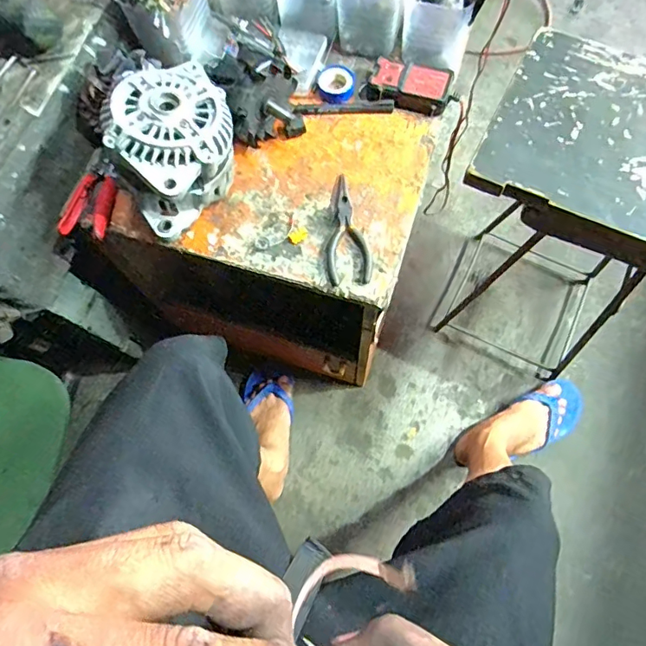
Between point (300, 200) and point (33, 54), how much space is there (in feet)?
1.267

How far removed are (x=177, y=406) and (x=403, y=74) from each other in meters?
0.523

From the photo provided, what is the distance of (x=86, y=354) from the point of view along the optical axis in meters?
1.051

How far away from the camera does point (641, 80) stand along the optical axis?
2.104 ft

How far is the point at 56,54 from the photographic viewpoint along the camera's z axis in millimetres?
628

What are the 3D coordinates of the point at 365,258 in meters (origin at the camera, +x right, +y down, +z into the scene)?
(0.052, -0.079, 0.593)

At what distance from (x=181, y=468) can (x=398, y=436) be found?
648mm

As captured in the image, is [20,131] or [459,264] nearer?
[20,131]

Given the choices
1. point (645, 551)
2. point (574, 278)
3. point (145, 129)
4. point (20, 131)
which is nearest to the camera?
point (145, 129)

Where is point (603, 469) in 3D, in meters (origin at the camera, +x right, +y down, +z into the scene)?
(0.578, 0.303, 1.002)

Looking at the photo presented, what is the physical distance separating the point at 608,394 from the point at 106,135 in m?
1.062

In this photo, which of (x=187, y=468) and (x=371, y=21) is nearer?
(x=187, y=468)

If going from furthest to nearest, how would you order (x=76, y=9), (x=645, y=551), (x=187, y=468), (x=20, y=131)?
(x=645, y=551) → (x=76, y=9) → (x=20, y=131) → (x=187, y=468)

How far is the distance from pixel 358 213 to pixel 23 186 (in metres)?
0.412

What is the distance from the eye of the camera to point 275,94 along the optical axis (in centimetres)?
62.0

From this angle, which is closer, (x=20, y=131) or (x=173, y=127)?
(x=173, y=127)

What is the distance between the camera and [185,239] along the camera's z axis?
2.014ft

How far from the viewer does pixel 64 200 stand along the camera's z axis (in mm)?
652

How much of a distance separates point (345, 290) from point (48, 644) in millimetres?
488

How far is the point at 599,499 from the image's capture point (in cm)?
98.5

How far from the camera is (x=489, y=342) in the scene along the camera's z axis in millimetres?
1072

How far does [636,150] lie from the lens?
1.982 ft

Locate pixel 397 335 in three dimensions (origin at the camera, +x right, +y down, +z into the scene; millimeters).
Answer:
(169, 29, 1108)
